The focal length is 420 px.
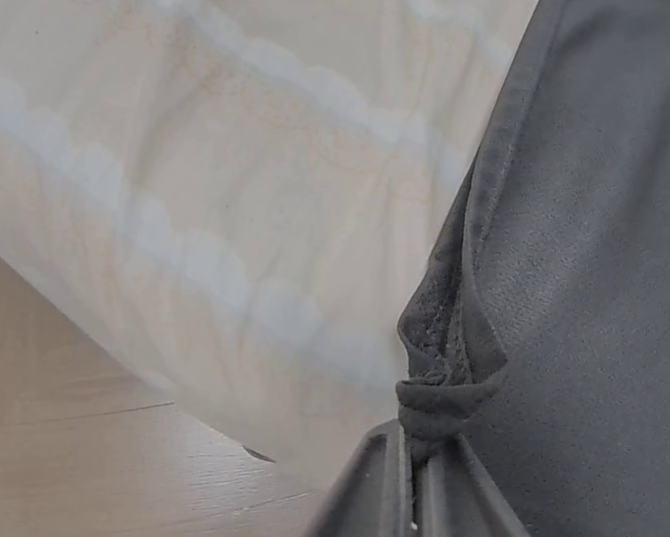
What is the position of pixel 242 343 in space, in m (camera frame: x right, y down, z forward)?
(-0.028, 0.022, 0.128)

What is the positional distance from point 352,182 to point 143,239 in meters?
0.070

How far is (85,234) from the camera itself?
13.2 centimetres

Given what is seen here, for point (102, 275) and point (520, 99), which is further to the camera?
point (520, 99)

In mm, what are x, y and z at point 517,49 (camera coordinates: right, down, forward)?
(86, -105, 173)

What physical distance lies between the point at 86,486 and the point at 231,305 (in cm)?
49.6

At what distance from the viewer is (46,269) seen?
15.2cm

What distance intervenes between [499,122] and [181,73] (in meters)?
0.125

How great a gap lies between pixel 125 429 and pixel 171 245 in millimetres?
453

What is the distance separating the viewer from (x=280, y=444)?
0.457 feet

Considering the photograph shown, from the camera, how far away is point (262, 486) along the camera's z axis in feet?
1.599

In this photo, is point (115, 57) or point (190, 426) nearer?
point (115, 57)

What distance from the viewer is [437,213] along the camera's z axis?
0.461 ft

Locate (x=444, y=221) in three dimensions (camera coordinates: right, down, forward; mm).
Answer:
(37, -16, 140)

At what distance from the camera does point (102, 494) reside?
1.501ft

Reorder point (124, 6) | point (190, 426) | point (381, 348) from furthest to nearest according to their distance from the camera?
point (190, 426) > point (124, 6) > point (381, 348)

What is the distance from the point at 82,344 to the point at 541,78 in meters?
0.561

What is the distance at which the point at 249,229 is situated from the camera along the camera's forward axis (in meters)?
0.131

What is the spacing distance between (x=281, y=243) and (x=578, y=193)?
0.114m

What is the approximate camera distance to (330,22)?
0.526 ft

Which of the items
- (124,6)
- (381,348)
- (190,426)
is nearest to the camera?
(381,348)

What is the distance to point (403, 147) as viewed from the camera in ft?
0.481

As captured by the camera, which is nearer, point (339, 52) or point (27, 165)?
point (27, 165)
